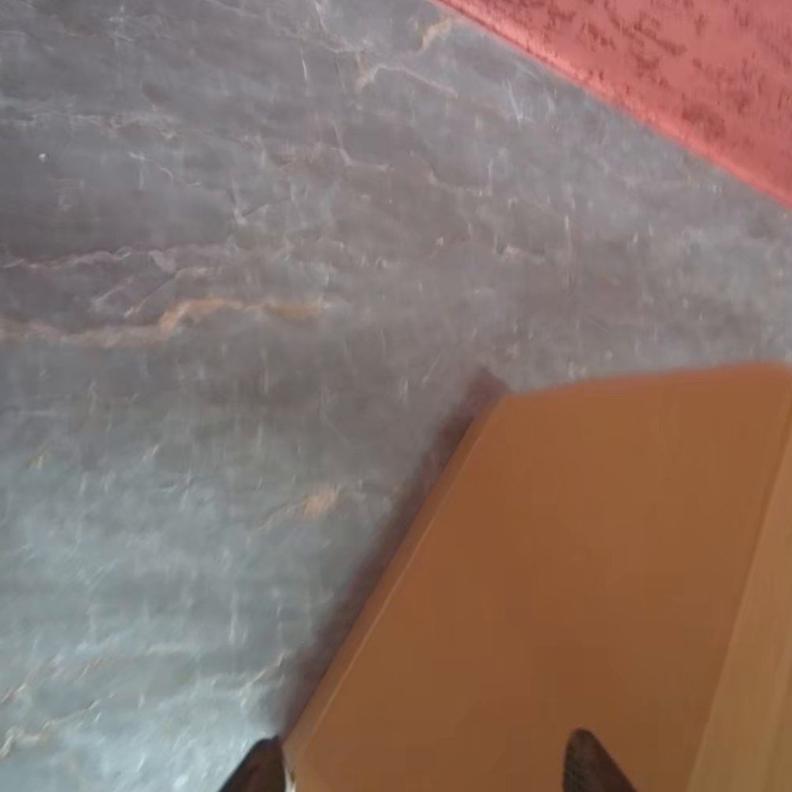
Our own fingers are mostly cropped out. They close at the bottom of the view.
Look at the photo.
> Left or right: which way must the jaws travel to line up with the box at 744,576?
That's right.
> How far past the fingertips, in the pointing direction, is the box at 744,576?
2.4 inches or so.
